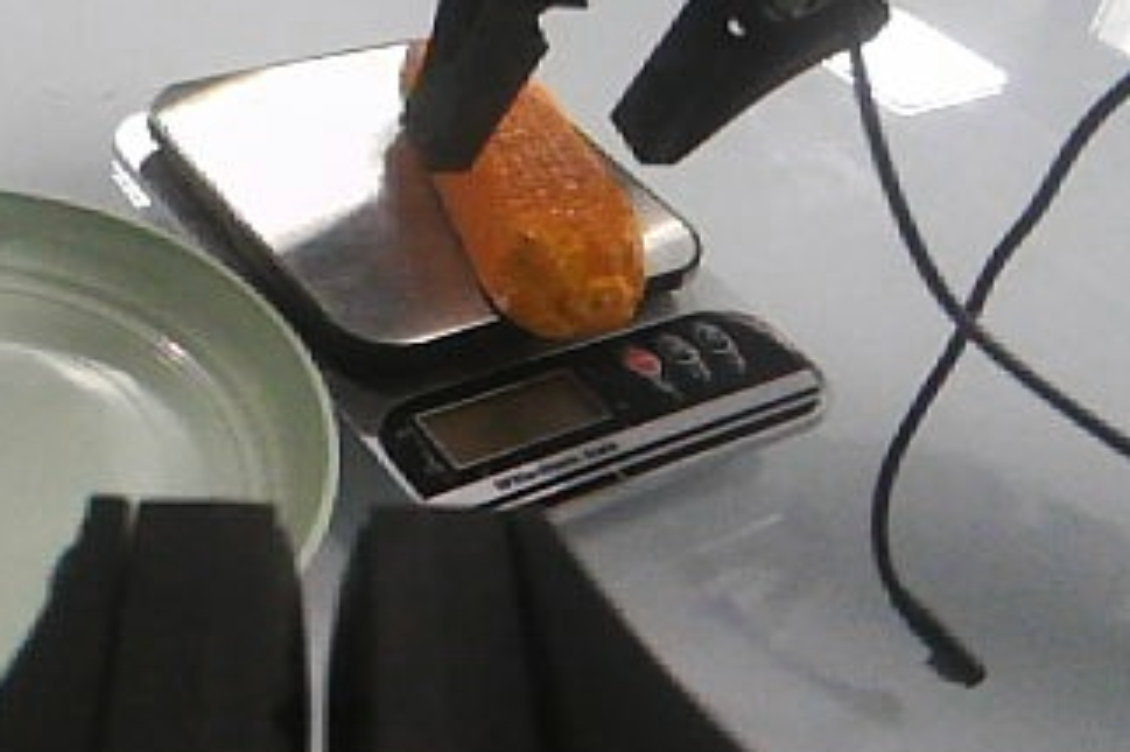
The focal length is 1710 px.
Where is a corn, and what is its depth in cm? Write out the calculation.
Pixel: (544, 222)
Edges: (473, 266), (614, 181)
Size in the image = √((614 - 473)² + (266 - 181)²) = 165 px
True size ≈ 4.7 cm
Depth = focal length · true size / size in the image = 1710 · 4.7 / 165 = 48.7 cm
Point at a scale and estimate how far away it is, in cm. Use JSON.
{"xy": [278, 162], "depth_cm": 52.8}
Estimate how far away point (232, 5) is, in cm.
68.5
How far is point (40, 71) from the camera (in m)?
0.624
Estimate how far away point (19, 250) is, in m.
0.508
